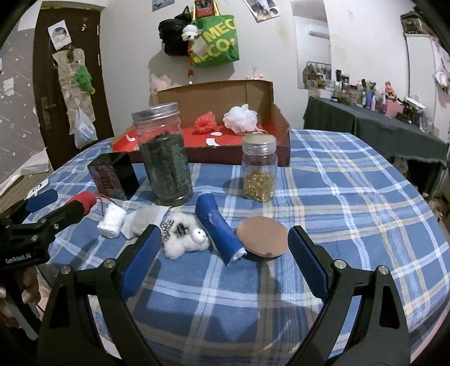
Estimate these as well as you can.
Before I go further, how long is the small gold-filled jar?
A: 133 mm B: 210 mm C: 84 mm
C

Please work out how wide the small gold-filled jar is.
A: 43 mm B: 14 mm C: 29 mm D: 20 mm
A

Estimate, in the real 3D scene, the distance from the blue roll near column 228, row 245 to the round lid near column 161, row 111.
A: 147 mm B: 298 mm
A

